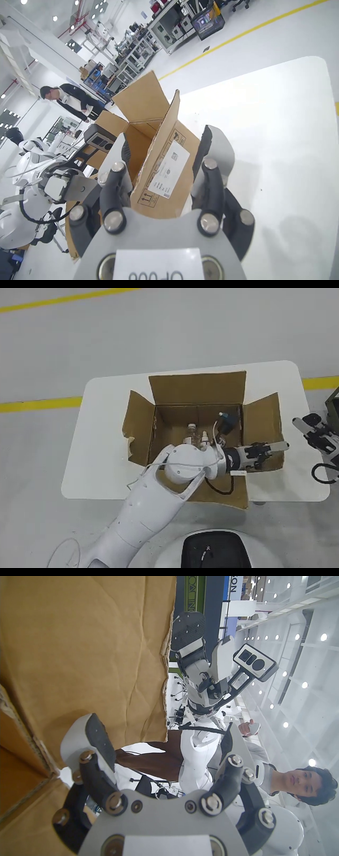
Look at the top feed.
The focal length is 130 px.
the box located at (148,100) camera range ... 0.35 meters
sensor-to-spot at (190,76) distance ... 2.09 meters
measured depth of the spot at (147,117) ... 0.41 meters
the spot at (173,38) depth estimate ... 3.30 meters
